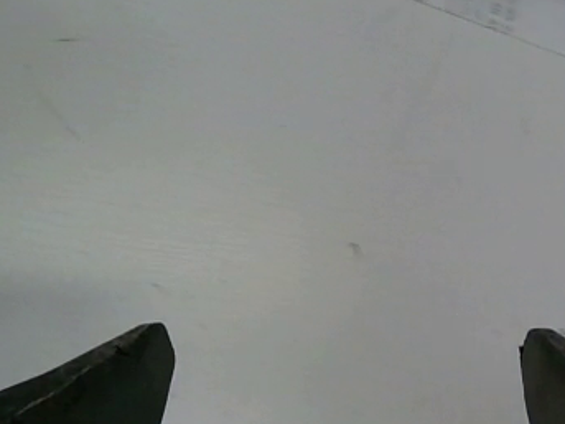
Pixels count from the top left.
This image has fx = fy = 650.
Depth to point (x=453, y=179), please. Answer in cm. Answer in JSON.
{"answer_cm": 44.2}
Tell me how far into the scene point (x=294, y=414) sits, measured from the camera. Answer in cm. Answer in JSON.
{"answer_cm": 38.4}
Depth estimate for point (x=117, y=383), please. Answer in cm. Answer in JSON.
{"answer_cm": 12.3}
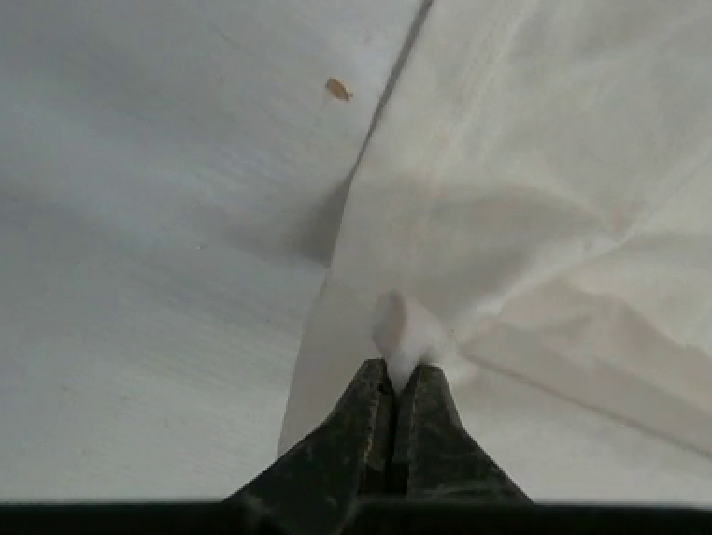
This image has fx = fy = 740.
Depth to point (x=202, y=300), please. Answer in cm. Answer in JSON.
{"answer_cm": 20.9}
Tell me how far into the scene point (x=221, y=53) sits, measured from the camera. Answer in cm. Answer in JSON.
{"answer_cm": 17.2}
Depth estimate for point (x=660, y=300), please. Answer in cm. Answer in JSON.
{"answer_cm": 23.1}
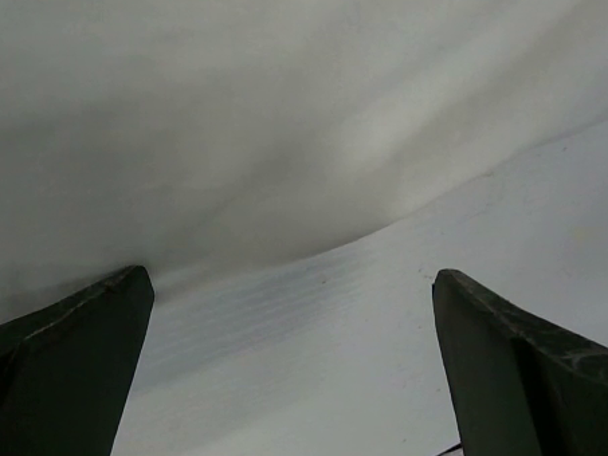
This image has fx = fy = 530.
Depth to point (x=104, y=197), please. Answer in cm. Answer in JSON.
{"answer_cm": 13.2}
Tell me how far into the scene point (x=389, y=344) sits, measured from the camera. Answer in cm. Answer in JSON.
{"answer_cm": 22.7}
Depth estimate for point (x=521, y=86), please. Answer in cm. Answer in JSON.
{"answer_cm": 17.6}
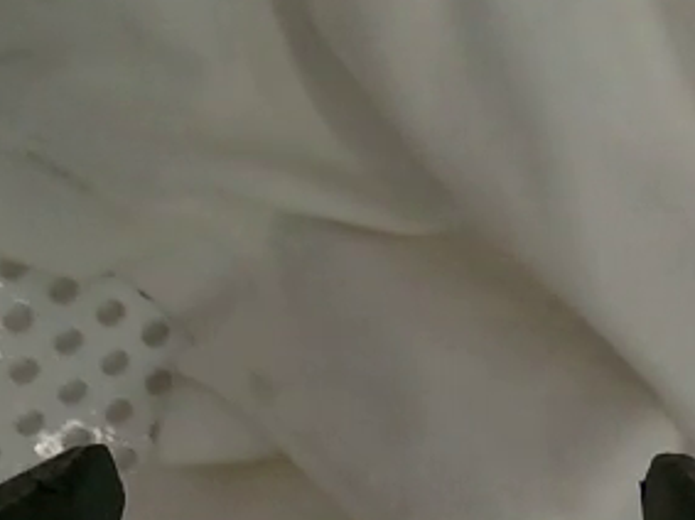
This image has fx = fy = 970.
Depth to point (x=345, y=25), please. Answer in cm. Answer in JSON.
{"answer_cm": 25.3}
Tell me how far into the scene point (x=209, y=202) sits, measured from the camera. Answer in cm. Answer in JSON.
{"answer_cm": 24.5}
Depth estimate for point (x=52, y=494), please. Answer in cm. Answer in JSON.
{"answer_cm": 12.6}
